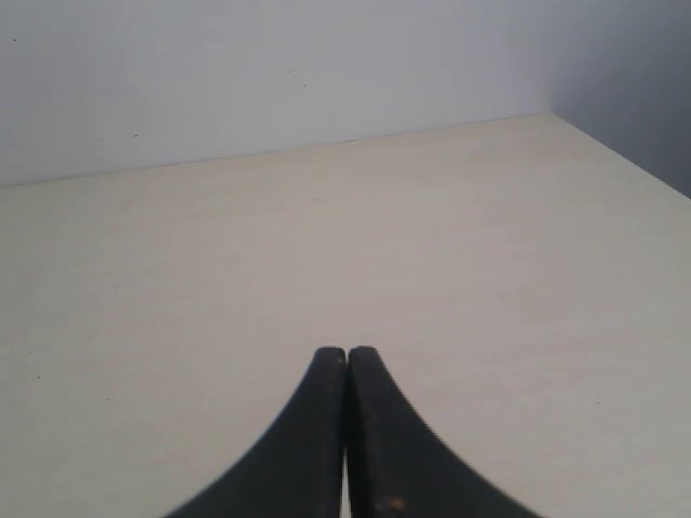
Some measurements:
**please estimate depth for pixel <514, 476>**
Looking through the camera, pixel <514, 476> is about 29.5 centimetres away.

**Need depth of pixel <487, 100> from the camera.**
The camera sees pixel <487, 100> at a depth of 71.0 centimetres.

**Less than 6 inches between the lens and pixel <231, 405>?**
No

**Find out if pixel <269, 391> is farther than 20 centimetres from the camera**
Yes

